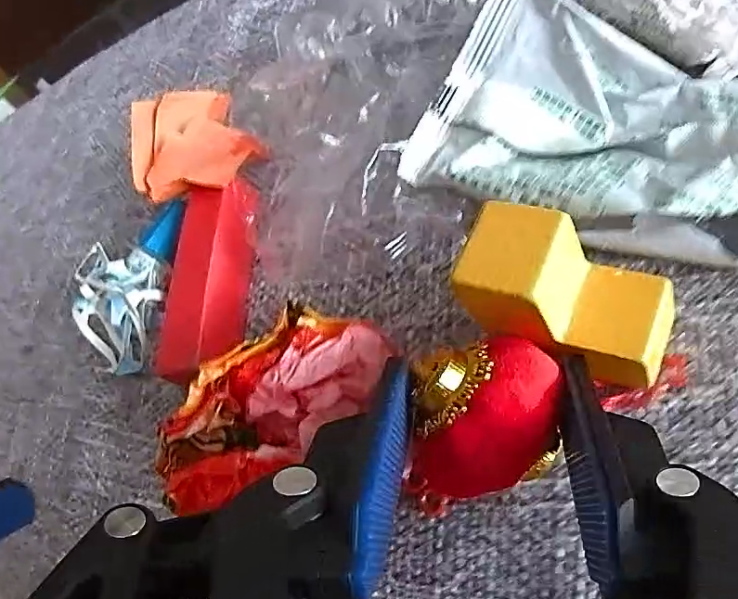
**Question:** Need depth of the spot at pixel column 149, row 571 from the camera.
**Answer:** 70 mm

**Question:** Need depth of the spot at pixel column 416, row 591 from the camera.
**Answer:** 128 mm

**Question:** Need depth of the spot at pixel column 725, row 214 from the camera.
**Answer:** 111 mm

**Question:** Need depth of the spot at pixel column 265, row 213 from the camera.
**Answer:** 212 mm

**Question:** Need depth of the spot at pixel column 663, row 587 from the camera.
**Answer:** 62 mm

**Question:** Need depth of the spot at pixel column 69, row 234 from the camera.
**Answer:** 296 mm

